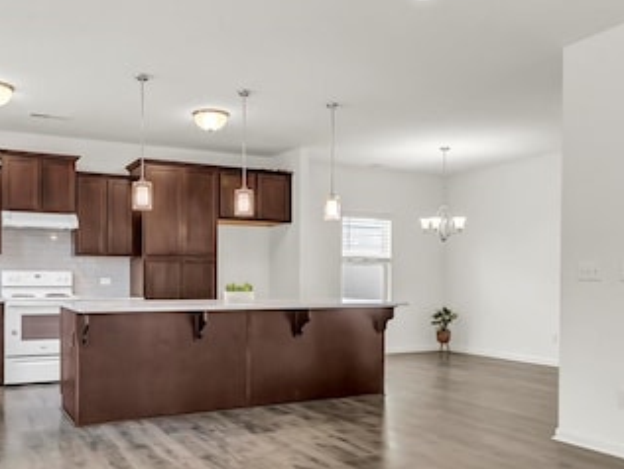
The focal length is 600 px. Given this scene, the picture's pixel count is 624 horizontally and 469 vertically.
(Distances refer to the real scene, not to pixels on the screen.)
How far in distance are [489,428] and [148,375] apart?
270cm

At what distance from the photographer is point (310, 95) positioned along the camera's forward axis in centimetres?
569

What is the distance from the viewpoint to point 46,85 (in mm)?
5162

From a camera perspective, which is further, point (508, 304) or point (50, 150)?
point (508, 304)

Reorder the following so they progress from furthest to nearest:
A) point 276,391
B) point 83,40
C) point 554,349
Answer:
1. point 554,349
2. point 276,391
3. point 83,40

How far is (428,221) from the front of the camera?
333 inches

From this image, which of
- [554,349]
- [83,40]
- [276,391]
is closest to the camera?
[83,40]

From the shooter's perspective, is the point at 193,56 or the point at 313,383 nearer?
the point at 193,56

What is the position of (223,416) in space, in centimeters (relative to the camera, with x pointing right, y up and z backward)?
(-74, -152, -482)

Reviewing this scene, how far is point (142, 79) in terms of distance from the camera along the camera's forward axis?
506 cm

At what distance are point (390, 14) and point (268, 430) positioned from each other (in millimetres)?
2987

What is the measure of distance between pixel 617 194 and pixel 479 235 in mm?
5161

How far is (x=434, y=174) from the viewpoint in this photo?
9.89m

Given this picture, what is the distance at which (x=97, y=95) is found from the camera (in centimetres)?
548

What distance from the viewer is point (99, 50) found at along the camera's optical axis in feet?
14.5

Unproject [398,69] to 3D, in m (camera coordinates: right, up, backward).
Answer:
(0.66, 1.29, -5.06)

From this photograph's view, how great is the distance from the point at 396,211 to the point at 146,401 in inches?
225

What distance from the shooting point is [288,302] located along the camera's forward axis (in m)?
5.67

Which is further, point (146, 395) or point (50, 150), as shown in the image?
point (50, 150)

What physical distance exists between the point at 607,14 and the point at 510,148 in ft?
13.2

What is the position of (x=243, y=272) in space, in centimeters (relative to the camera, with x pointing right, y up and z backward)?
(-98, -55, -832)

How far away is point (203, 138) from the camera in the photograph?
729 centimetres

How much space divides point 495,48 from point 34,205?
4.80 metres
